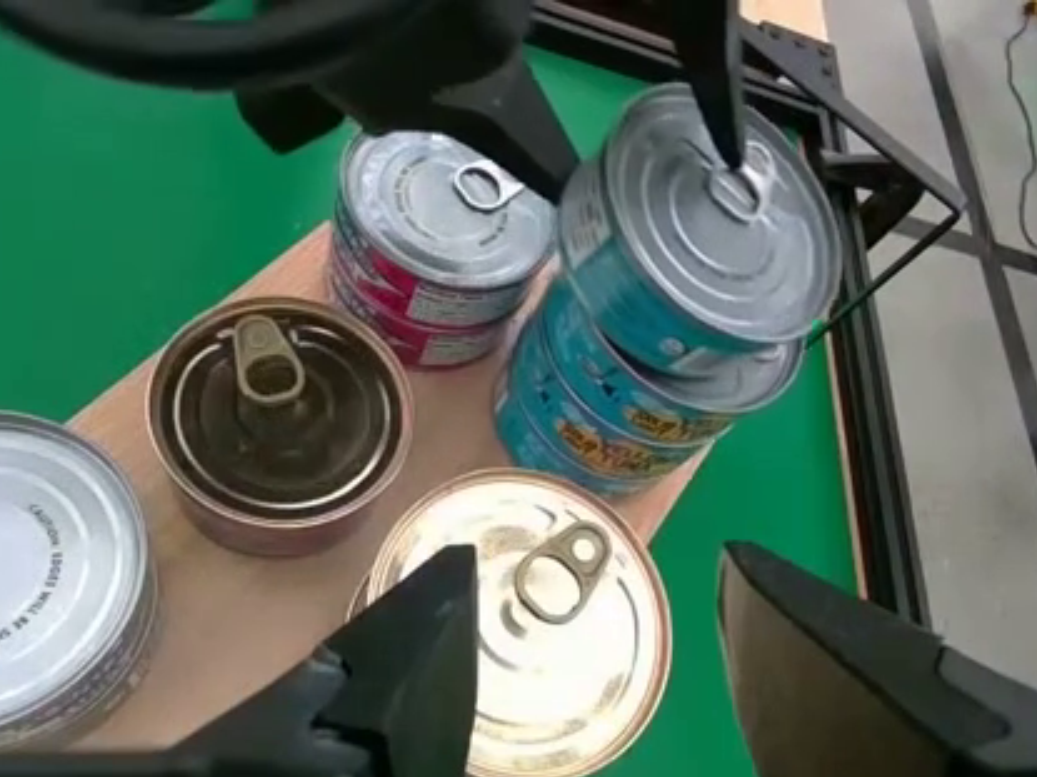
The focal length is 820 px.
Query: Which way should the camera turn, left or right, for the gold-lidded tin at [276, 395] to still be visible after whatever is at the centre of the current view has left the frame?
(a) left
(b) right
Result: a
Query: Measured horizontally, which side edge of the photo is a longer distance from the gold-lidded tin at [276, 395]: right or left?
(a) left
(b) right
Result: b
